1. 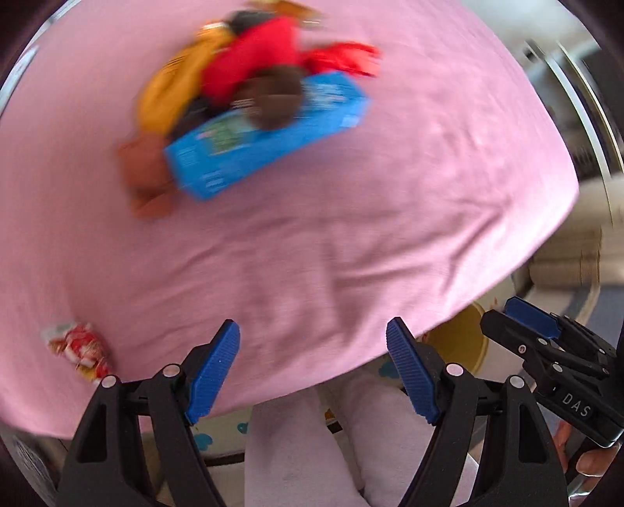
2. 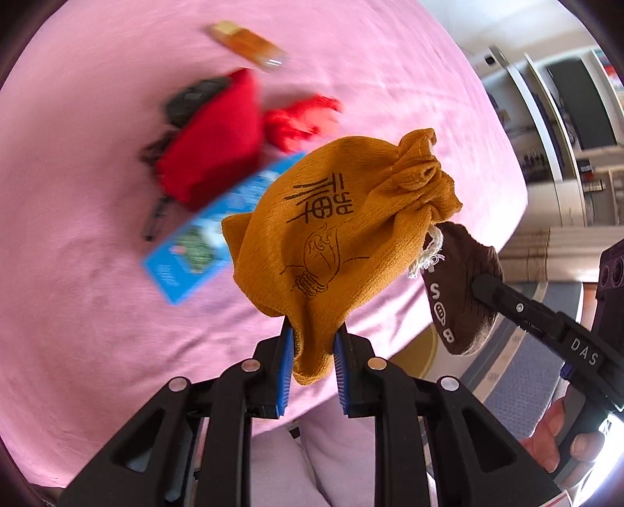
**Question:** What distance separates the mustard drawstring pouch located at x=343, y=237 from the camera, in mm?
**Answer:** about 101mm

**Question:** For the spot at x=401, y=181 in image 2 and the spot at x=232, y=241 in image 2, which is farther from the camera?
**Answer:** the spot at x=232, y=241 in image 2

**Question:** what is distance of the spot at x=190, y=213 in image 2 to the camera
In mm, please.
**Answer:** about 209mm

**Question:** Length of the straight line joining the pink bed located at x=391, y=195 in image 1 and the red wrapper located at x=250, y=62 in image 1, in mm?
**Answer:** about 183mm

